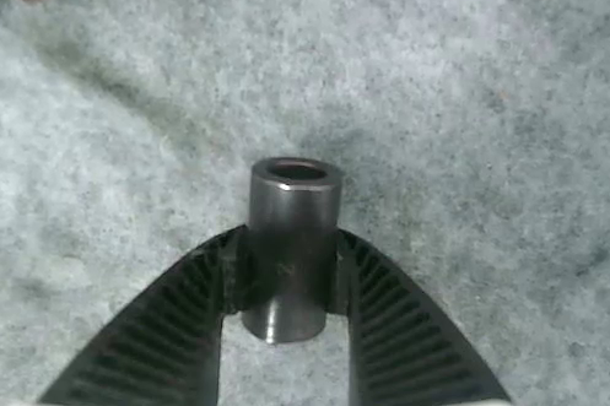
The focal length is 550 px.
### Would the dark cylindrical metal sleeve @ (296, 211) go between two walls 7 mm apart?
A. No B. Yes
A. No

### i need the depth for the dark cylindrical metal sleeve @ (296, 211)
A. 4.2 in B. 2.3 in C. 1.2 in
A. 4.2 in

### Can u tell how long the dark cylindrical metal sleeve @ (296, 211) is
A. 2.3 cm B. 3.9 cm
B. 3.9 cm

